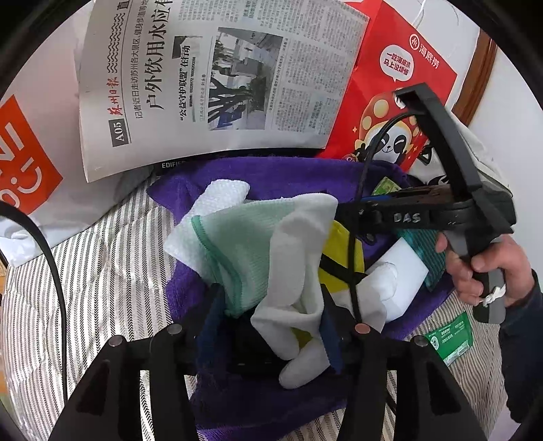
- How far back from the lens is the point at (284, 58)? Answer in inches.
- ~6 in.
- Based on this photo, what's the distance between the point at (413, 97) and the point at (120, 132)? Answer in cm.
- ~20 cm.
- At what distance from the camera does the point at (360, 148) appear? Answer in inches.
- ~10 in.
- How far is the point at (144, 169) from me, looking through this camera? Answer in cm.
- ~19 cm.
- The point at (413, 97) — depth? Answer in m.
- ~0.10 m.
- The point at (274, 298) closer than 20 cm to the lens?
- Yep.
